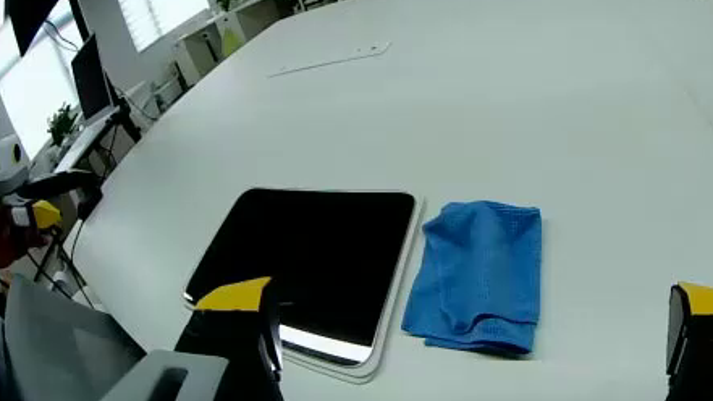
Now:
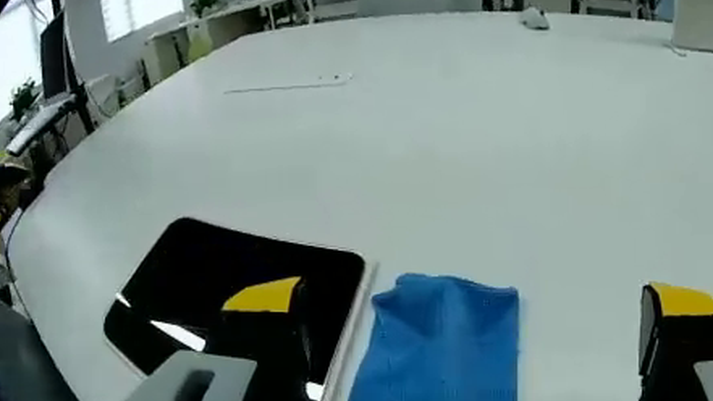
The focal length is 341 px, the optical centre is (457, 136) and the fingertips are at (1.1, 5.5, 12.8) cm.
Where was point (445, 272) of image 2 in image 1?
[479, 198]
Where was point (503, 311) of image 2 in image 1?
[528, 226]
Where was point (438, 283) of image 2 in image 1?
[474, 207]
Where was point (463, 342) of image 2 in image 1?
[495, 252]
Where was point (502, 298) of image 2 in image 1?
[526, 216]
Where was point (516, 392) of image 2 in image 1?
[539, 293]
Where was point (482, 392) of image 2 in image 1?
[511, 292]
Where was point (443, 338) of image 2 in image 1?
[479, 251]
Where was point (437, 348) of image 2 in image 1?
[474, 259]
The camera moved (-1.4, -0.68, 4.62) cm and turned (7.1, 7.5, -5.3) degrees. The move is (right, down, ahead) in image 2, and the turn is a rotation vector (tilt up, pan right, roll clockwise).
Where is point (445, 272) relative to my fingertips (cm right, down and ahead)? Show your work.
Same point in image 1: (479, 198)
Lens distortion: too large to triangulate
Depth ≈ 22.4 cm
Right of the camera ≈ -0.9 cm
Down from the camera ≈ 9.5 cm
From the fingertips = (right, down, depth) - fingertips = (-0.9, 9.5, 22.4) - (1.1, 5.5, 12.8) = (-2.0, 4.0, 9.6) cm
Between the fingers? no
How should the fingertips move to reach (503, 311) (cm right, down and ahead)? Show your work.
Same point in image 1: (528, 226)
Lens distortion: too large to triangulate
Depth ≈ 17.9 cm
Right of the camera ≈ 2.7 cm
Down from the camera ≈ 10.2 cm
From the fingertips = (right, down, depth) - fingertips = (2.7, 10.2, 17.9) - (1.1, 5.5, 12.8) = (1.6, 4.7, 5.1) cm
Between the fingers? no
